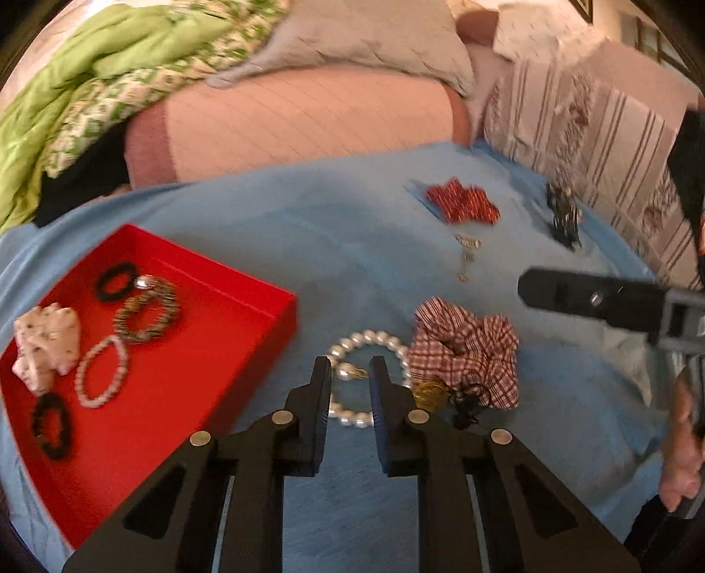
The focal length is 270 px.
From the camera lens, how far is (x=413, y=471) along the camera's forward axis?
0.215 ft

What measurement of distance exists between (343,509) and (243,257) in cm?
22.3

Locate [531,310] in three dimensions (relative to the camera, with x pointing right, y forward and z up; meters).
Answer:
(0.178, 0.223, -0.015)

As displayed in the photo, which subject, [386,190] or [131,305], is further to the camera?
[386,190]

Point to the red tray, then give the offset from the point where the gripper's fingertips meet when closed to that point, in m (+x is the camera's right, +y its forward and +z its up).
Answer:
(247, 326), offset (-0.076, 0.058, 0.011)

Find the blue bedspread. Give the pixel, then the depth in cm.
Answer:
(309,229), 27.9 cm

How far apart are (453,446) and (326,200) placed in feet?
1.030

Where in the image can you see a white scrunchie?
(44,348)

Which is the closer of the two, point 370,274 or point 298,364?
point 298,364

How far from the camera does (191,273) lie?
21.2 centimetres

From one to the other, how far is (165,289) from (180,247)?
0.038 m

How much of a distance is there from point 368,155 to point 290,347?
16.98 inches

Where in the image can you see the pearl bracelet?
(353,353)

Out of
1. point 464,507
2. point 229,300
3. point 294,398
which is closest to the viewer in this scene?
point 464,507

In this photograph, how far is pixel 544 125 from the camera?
0.425m

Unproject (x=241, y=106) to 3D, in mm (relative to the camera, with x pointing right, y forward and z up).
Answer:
(-187, 357, 324)

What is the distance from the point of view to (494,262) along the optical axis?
26.8cm

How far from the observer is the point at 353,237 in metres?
0.275

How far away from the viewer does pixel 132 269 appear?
0.670 ft

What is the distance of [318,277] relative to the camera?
233 millimetres

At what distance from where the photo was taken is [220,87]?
0.327 m
